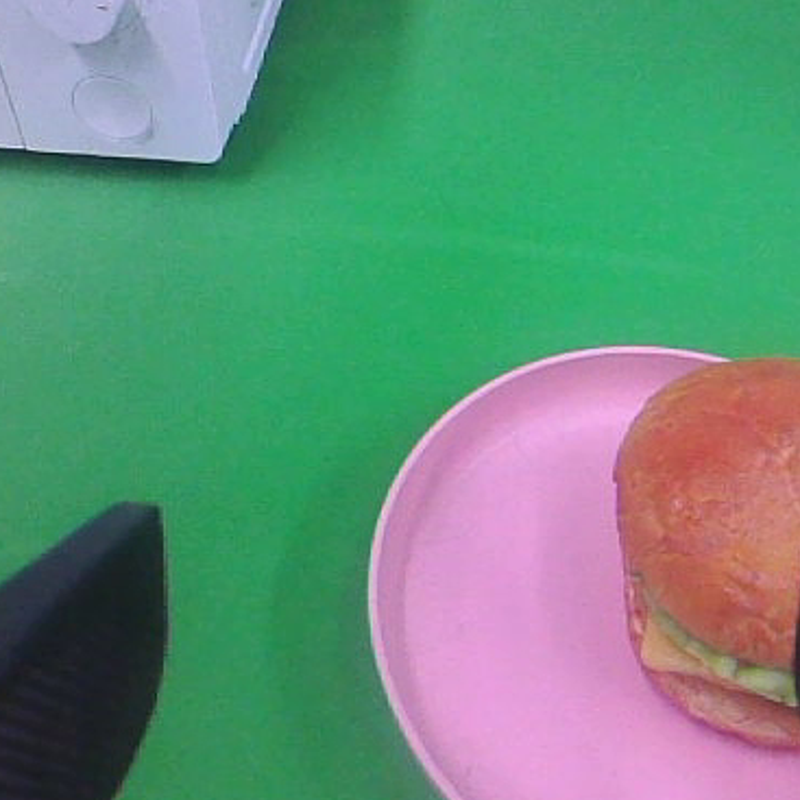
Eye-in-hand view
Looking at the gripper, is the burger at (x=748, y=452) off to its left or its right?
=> right
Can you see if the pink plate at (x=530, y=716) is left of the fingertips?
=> no
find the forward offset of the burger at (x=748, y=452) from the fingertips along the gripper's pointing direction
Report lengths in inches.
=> 7.1
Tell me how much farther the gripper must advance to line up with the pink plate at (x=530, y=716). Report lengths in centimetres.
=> 18.1
